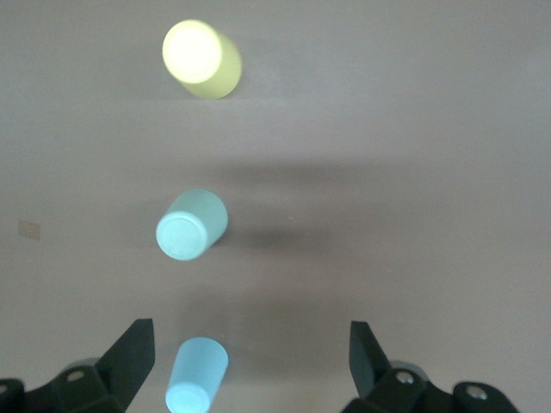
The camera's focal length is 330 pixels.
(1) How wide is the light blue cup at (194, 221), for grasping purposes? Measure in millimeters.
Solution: 64 mm
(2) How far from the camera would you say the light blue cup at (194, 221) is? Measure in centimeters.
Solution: 35.3 cm
